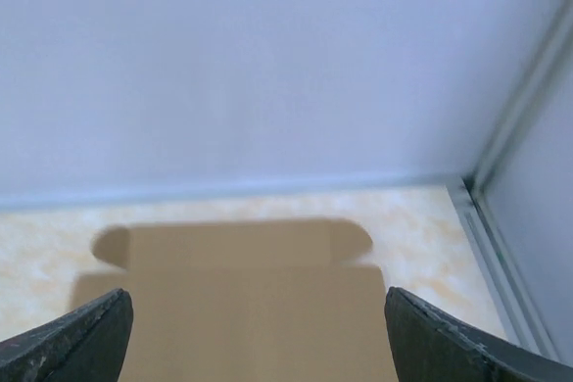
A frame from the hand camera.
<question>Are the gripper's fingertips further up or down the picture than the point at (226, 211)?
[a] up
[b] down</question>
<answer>b</answer>
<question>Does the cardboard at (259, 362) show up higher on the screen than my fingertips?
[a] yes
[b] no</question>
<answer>b</answer>
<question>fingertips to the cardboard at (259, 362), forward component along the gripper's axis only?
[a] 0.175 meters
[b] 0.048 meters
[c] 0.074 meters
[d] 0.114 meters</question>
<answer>d</answer>
